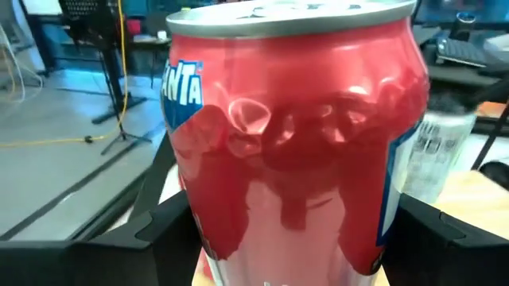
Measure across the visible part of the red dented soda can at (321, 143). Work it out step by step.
Real size ≈ 5.7 cm
Endpoints: (171, 143), (413, 143)
Size in the image = 413 - 171 = 242 px
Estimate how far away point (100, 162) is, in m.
1.94
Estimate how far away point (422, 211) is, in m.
0.07
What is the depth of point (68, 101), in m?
3.00
